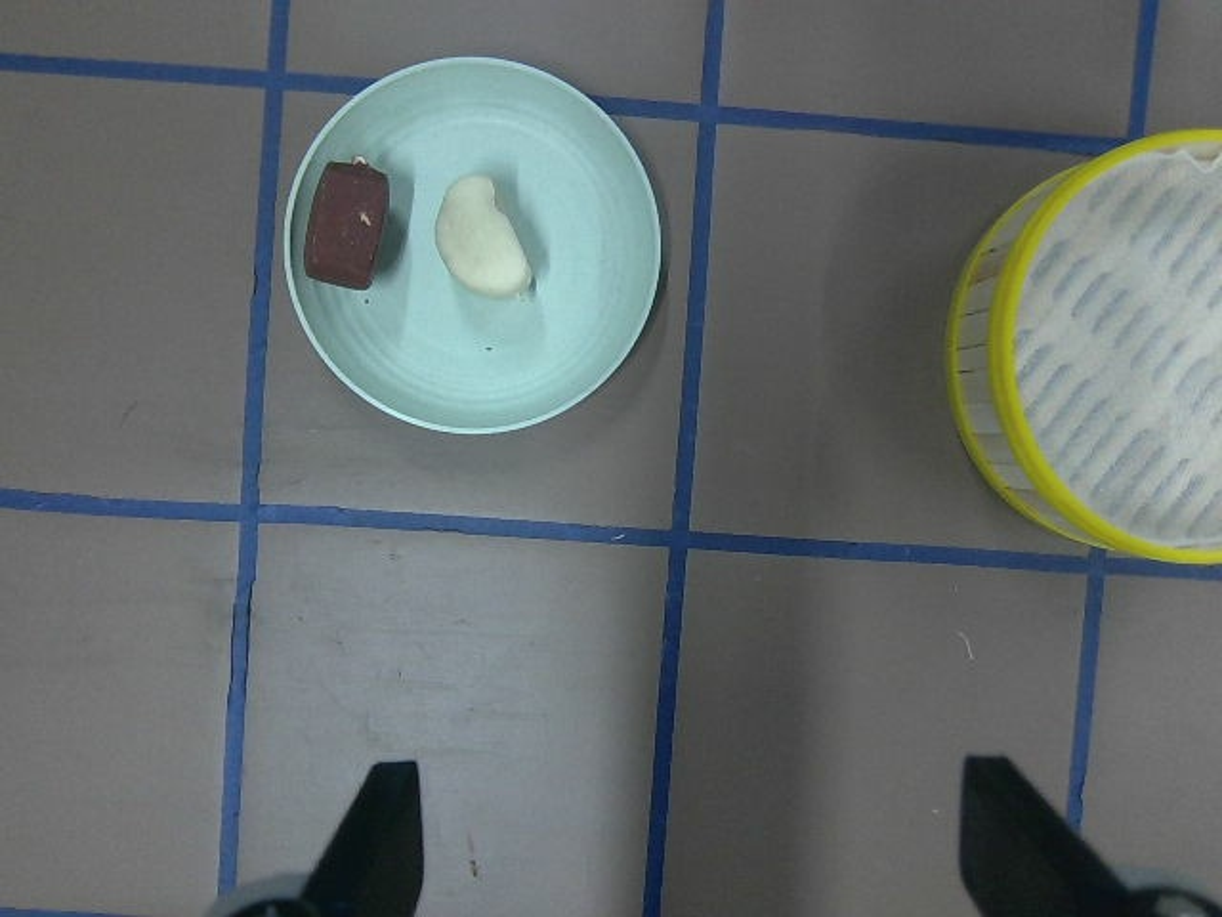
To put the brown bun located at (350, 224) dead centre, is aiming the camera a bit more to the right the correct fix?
no

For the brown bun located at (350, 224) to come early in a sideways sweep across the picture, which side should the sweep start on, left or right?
left

